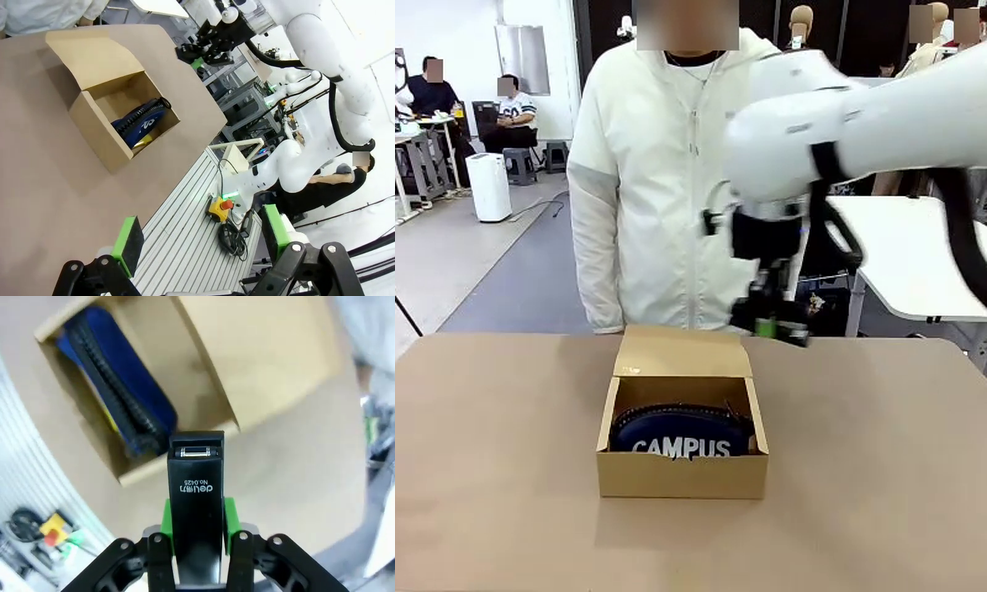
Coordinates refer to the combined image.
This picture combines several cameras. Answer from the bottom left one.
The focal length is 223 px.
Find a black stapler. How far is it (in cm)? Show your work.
Position in the image: (196, 474)
Opposite edges: (171, 508), (224, 507)
Size in the image = sqrt((224 - 171)**2 + (508 - 507)**2) = 53 px
Real size ~ 2.6 cm
Depth = focal length * real size / size in the image = 223 * 2.6 / 53 = 10.9 cm
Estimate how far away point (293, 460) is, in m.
0.40
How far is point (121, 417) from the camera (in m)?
0.24
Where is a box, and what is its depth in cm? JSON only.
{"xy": [185, 371], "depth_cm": 32.4}
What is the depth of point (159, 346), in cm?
30.6
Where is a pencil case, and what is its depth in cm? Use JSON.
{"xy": [117, 388], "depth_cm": 22.7}
